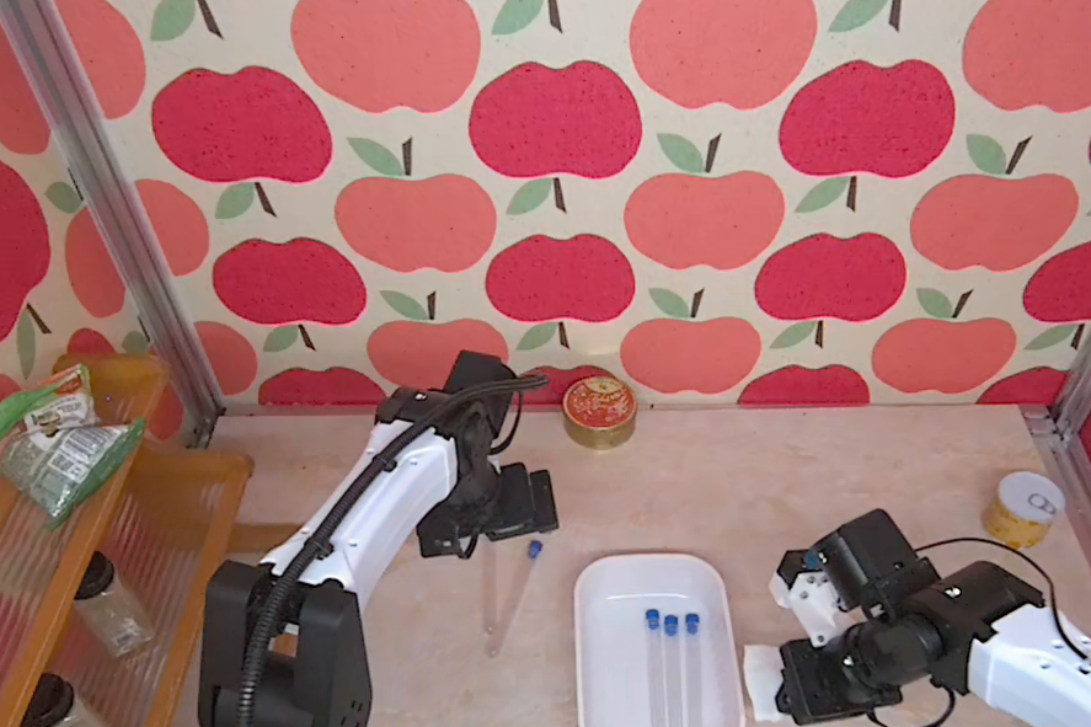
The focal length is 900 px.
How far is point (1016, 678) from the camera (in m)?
0.554
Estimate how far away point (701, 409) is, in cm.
124.2
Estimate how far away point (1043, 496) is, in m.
1.059
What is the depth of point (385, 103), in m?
0.944
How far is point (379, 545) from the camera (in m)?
0.608
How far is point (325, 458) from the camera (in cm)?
117.9
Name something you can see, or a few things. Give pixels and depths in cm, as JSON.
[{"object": "test tube", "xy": [686, 645], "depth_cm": 99.5}, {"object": "green snack bag", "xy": [49, 443], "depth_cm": 74.1}, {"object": "yellow white can", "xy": [1020, 512], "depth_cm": 105.1}]
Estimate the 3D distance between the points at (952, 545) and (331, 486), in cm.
75.0
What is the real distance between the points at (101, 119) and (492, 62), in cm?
41.8
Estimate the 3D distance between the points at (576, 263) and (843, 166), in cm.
32.6
